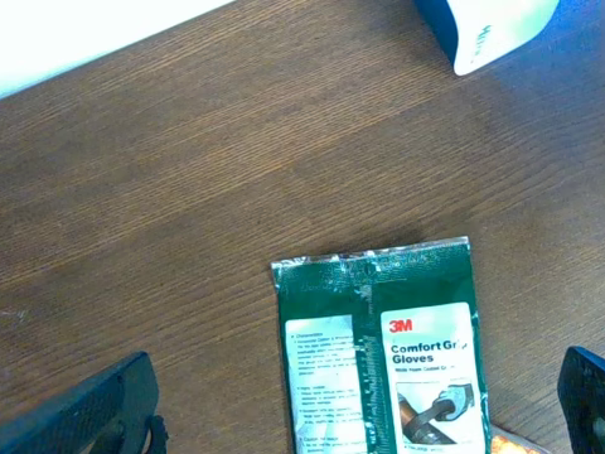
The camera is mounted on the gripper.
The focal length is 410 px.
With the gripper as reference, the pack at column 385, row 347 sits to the right.
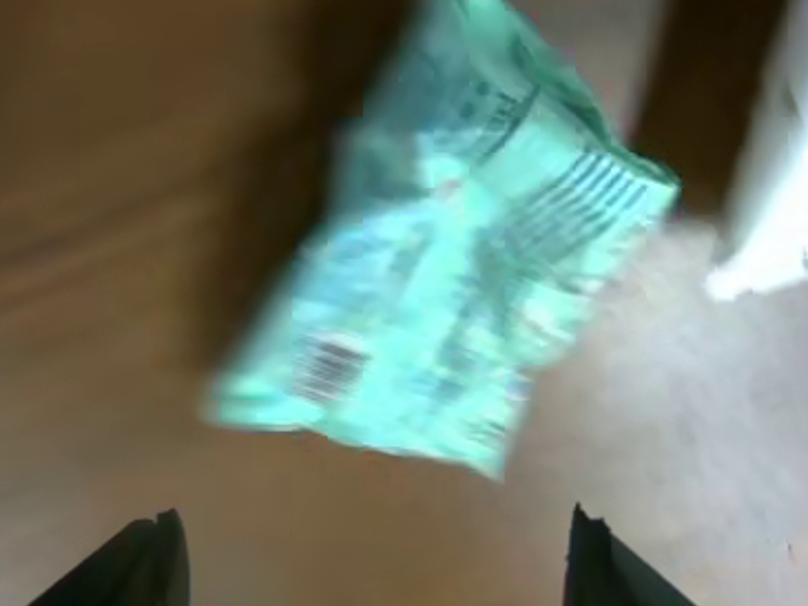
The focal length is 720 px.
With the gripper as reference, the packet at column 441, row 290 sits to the right.
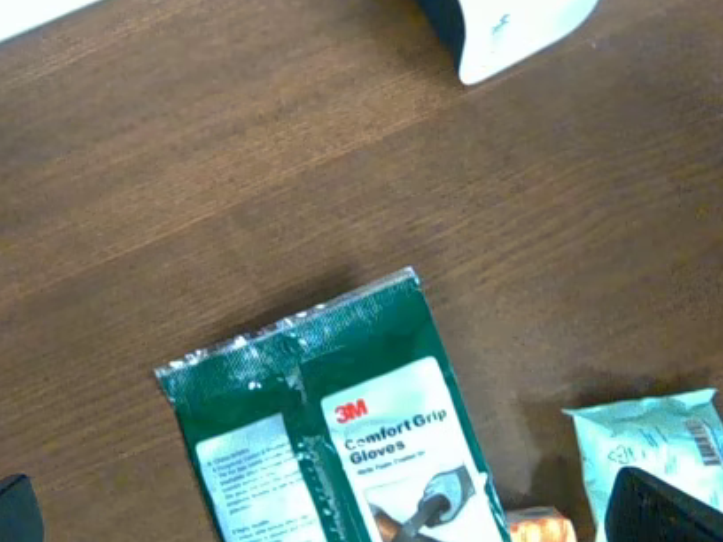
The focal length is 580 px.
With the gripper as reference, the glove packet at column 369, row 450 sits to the right.
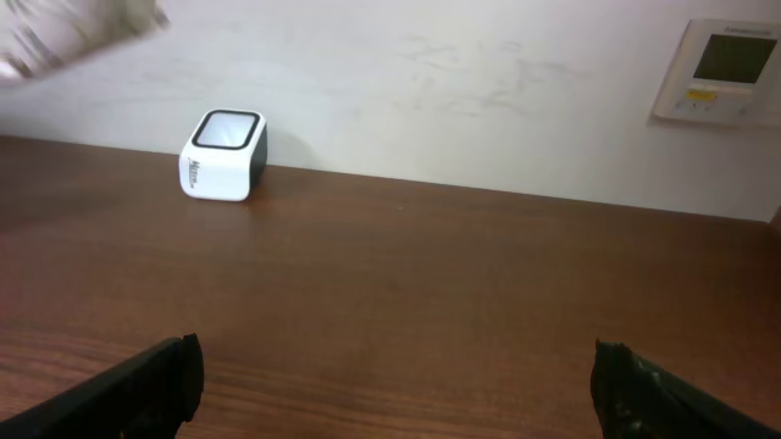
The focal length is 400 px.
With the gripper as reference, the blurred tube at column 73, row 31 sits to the left.
